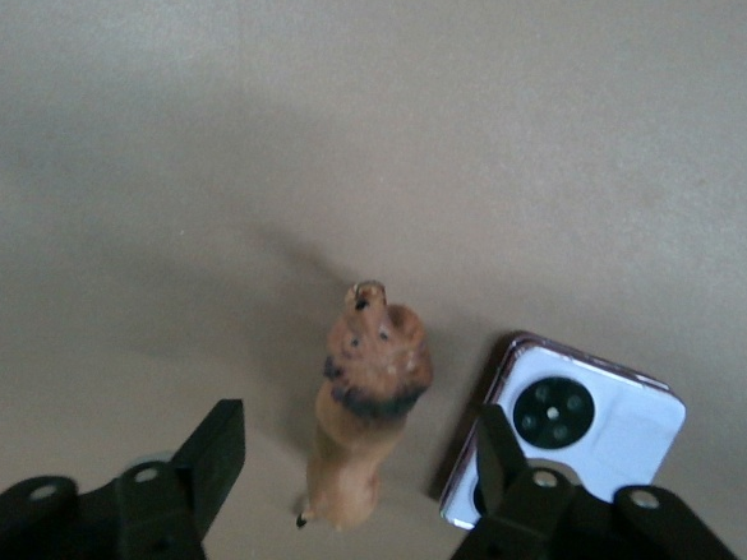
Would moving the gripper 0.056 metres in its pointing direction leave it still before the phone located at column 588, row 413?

Nope

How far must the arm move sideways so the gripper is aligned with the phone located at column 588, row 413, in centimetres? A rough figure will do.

9 right

